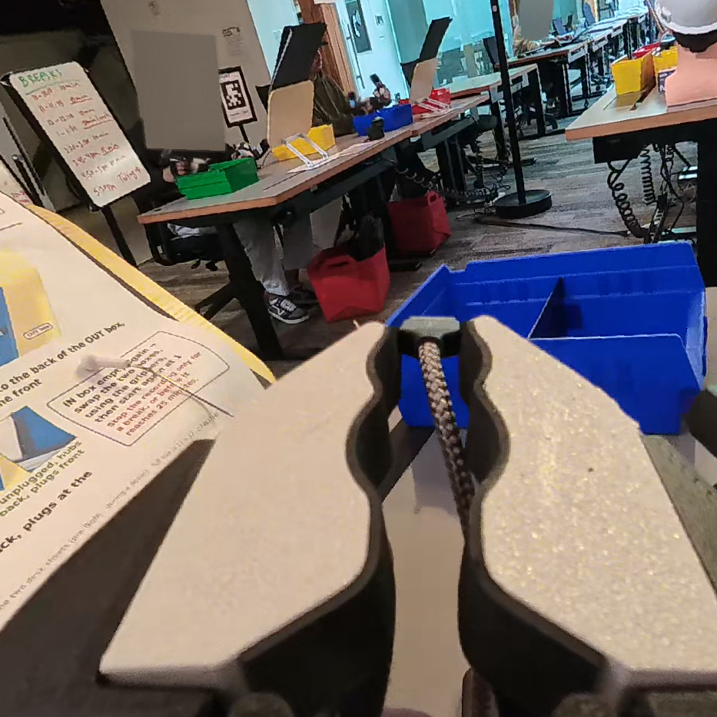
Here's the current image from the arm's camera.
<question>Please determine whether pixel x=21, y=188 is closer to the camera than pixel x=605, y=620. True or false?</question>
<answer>false</answer>
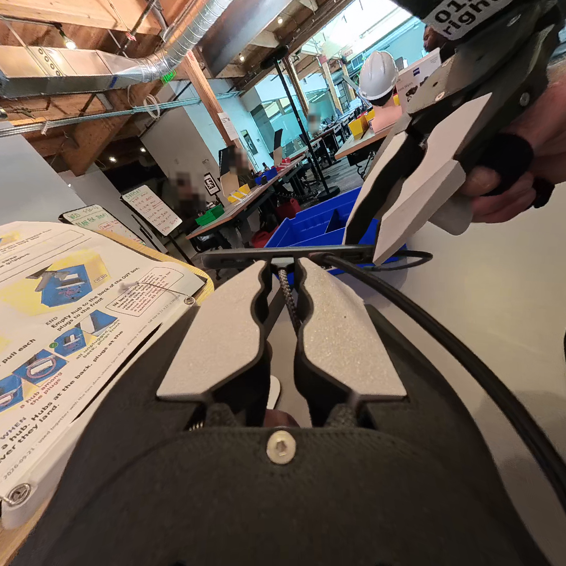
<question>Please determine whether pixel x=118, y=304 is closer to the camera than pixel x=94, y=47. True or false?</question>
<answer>true</answer>
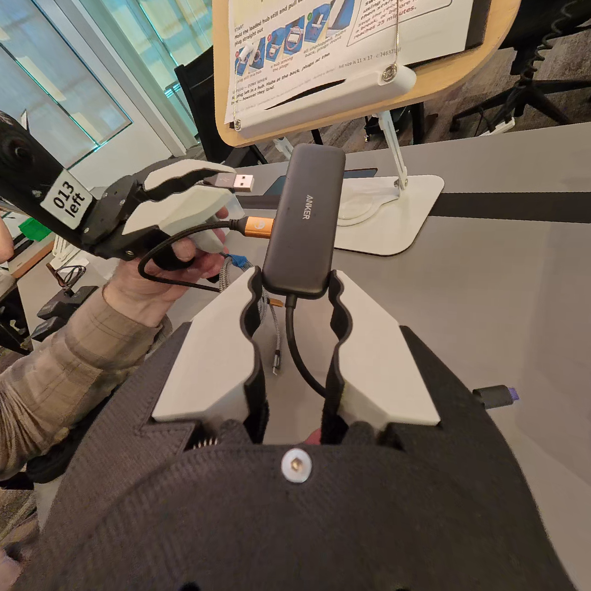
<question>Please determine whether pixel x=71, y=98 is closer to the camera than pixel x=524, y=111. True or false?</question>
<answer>false</answer>
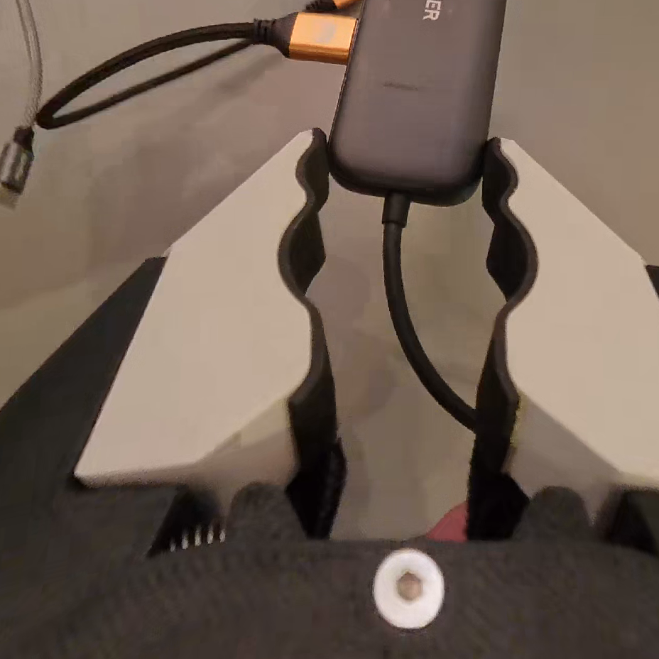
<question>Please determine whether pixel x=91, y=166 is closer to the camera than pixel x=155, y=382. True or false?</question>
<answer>false</answer>
